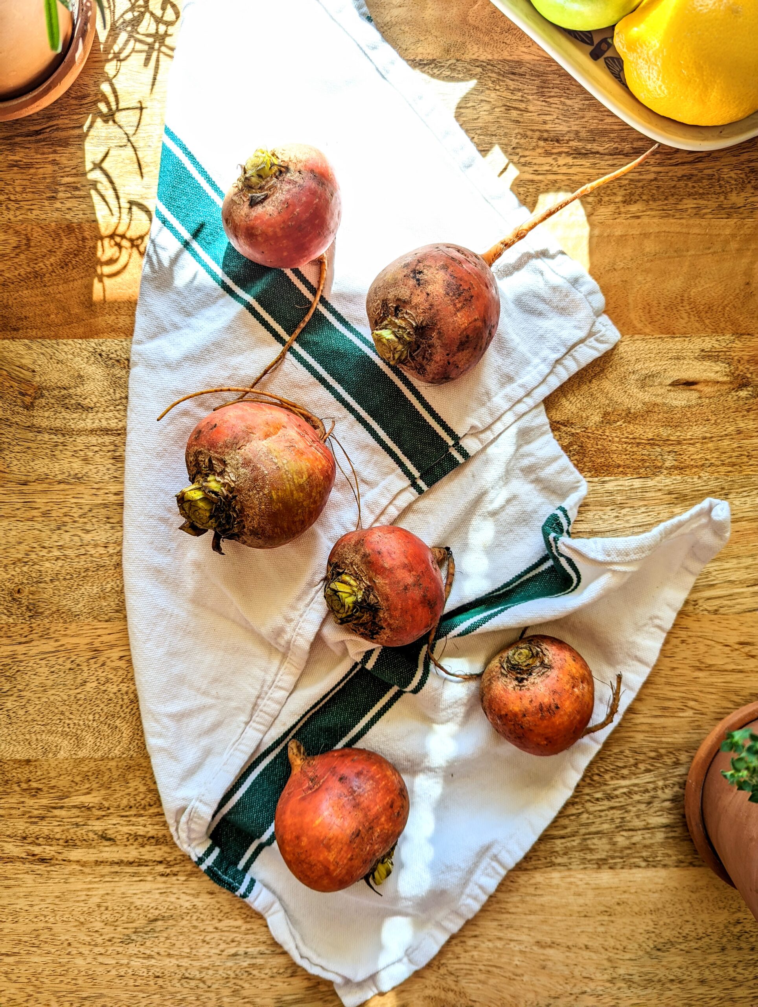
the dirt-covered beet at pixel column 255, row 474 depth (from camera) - 0.461 m
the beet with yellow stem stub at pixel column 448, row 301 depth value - 0.476 m
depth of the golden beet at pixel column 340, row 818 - 0.481 m
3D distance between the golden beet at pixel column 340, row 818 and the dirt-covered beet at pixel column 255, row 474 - 0.172 m
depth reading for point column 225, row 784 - 0.521 m
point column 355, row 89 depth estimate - 0.526 m
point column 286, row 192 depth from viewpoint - 0.477 m
